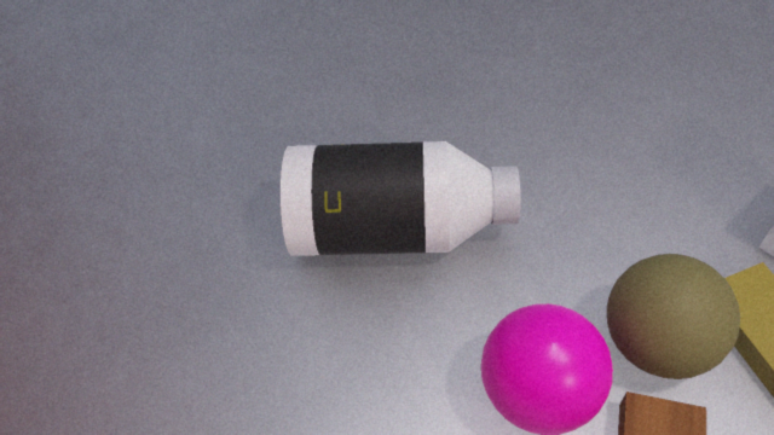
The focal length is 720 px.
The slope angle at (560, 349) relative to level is 9°.
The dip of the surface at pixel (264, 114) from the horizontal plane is 0°.
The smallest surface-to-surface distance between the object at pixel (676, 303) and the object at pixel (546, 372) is 0.008 m.
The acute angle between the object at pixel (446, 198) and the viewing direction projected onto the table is 85°.
